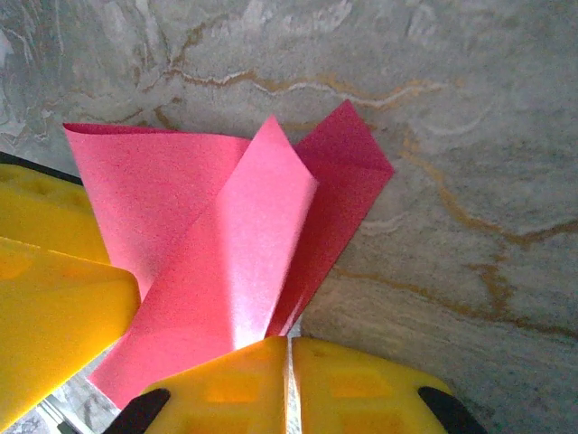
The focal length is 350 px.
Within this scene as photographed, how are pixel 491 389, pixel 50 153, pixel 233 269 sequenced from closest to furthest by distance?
pixel 491 389, pixel 233 269, pixel 50 153

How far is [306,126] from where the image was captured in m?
0.07

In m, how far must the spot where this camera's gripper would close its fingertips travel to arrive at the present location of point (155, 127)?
0.07

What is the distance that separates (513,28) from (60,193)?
125mm

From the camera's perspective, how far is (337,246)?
7.0 cm

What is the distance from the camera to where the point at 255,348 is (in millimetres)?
81

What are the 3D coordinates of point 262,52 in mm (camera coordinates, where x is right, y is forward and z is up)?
(-5, 67, 31)

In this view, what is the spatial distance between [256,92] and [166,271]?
0.06m

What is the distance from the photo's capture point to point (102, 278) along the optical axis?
0.276 feet

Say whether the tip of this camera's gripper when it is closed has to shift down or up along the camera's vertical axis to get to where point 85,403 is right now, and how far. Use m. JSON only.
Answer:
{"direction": "down", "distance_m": 0.133}

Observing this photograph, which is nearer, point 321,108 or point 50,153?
point 321,108

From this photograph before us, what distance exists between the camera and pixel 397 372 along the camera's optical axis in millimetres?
69

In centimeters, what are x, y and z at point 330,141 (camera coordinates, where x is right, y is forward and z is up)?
(0.7, 6.3, 1.4)

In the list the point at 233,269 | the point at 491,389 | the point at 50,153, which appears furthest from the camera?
the point at 50,153

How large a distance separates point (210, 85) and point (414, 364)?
0.07 metres

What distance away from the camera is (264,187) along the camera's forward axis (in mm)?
74

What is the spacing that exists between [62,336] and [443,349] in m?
0.08

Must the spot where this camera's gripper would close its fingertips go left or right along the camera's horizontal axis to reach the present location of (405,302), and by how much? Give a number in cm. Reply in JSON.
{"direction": "right", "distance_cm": 2.1}

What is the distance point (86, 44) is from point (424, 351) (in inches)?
4.77

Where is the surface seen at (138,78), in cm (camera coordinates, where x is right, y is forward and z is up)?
(-4.0, 9.3, 3.7)

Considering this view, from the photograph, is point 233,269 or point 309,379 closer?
point 309,379

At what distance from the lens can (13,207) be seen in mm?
103

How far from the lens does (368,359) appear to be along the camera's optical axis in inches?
2.94

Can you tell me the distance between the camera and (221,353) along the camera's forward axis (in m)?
0.10

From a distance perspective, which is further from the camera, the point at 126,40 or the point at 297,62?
the point at 126,40

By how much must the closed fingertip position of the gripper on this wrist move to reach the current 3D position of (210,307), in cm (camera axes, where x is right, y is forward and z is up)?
(-2.3, 0.4, 1.0)

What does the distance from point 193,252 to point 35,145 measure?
0.390ft
